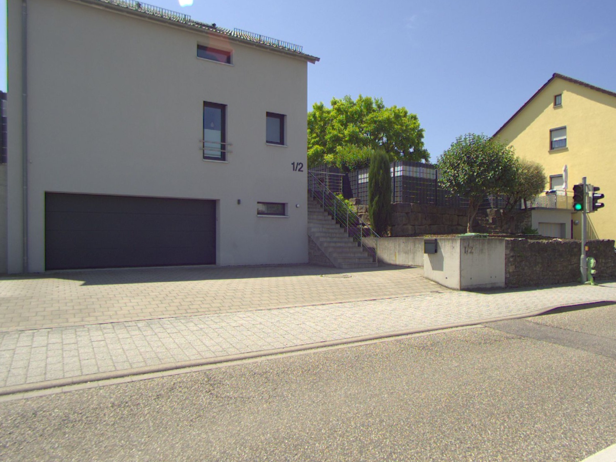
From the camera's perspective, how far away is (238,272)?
1088cm

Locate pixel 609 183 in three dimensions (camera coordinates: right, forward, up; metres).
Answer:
(16.27, 22.50, 2.45)

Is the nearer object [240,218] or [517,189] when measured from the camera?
[240,218]

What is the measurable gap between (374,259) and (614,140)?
1720cm

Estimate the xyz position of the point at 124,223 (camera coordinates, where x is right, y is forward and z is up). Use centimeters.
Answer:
(-564, 1254, 24)

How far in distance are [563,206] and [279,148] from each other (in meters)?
16.0

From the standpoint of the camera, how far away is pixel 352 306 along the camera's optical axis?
785cm

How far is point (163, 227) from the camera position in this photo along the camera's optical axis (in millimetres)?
13136

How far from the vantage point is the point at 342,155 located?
21237 millimetres

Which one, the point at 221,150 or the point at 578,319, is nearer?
the point at 578,319

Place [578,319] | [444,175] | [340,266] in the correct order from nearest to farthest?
[578,319] < [340,266] < [444,175]

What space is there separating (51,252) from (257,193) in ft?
21.2

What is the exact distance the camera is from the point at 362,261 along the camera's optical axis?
549 inches

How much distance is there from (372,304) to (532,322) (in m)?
2.81

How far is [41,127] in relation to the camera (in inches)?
433

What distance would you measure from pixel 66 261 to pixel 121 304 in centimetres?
613

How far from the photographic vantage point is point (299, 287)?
9.07 metres

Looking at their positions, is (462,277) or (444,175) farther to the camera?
(444,175)

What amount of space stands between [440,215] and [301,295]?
10954 mm

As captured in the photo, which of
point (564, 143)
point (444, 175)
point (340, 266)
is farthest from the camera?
point (564, 143)

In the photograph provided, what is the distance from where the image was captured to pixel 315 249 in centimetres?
1486

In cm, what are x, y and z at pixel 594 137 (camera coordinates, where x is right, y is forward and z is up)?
(1564, 2282, 491)

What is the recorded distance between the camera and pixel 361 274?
10.9 metres
